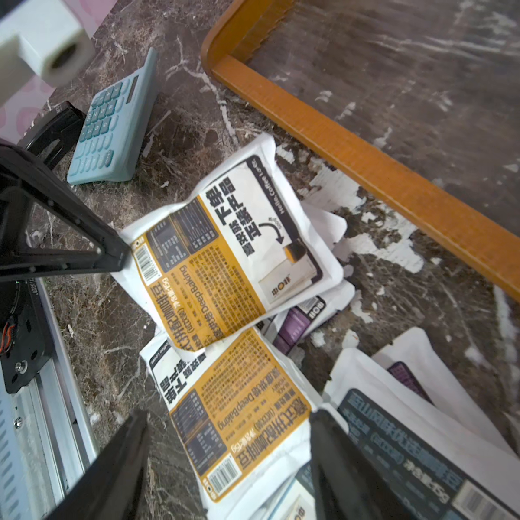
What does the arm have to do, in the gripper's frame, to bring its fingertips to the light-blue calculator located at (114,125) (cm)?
Left 12.5 centimetres / up 6.9 centimetres / forward 27.8 centimetres.
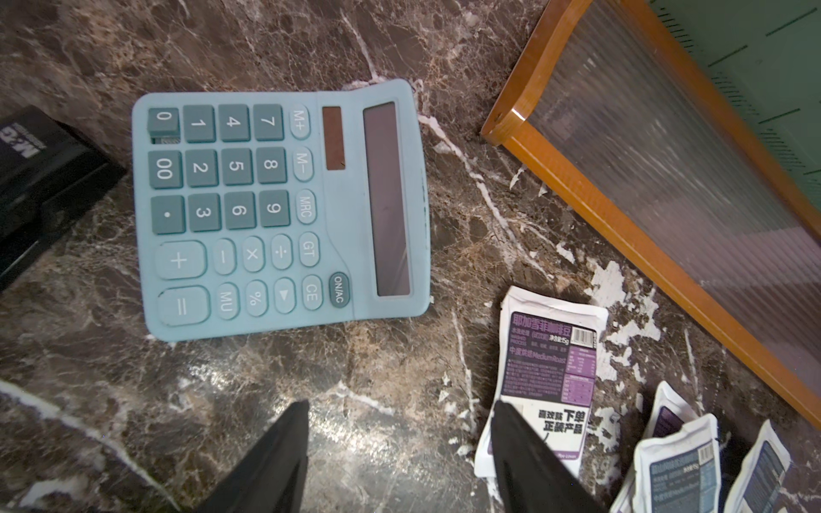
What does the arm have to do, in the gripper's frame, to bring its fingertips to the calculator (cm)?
Left 6.4 centimetres / up 4.1 centimetres / forward 8.0 centimetres.
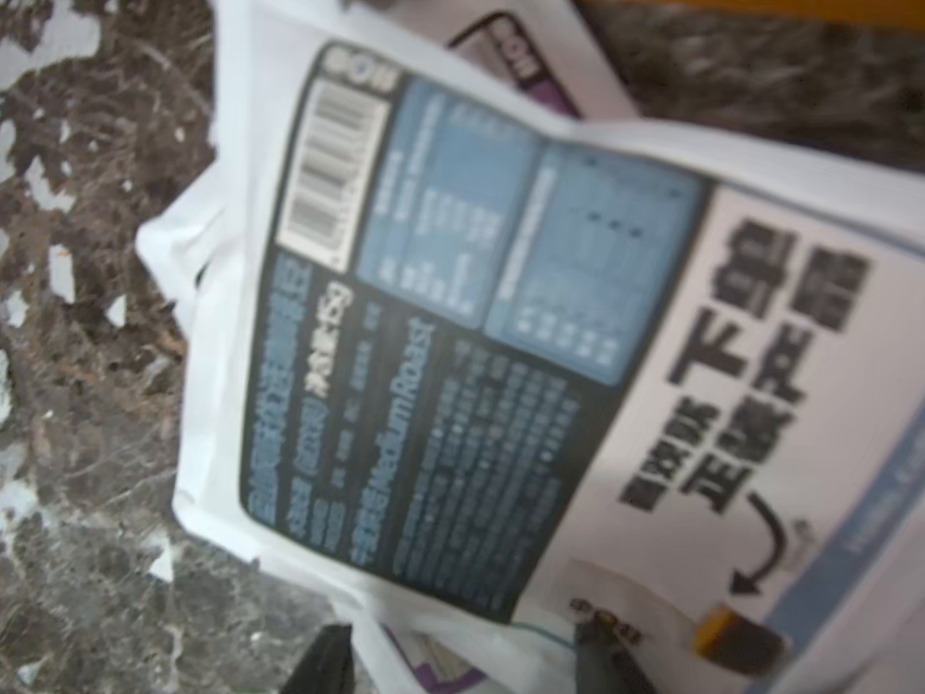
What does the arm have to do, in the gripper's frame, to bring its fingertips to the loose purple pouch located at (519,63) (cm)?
Right 1.0 centimetres / up 8.8 centimetres / forward 4.9 centimetres.
